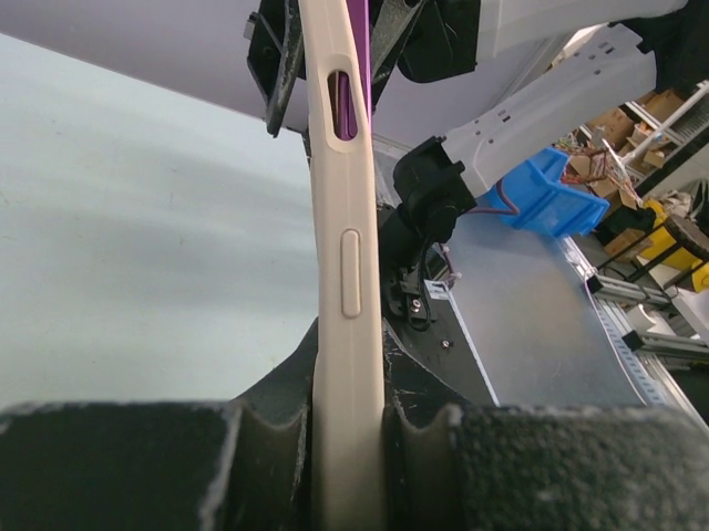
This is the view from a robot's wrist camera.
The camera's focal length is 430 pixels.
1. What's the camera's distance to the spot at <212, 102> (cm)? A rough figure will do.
It's about 65cm away.
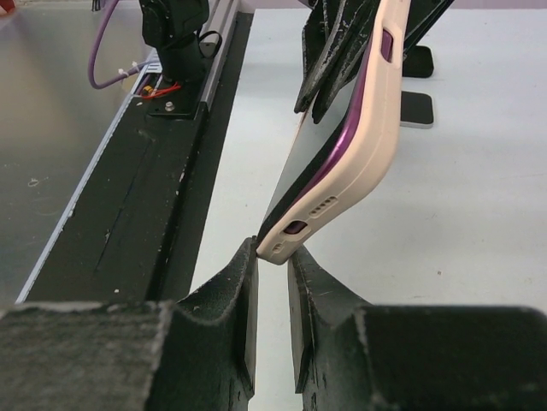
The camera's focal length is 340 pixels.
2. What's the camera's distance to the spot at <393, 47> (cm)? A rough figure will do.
It's about 10cm away.
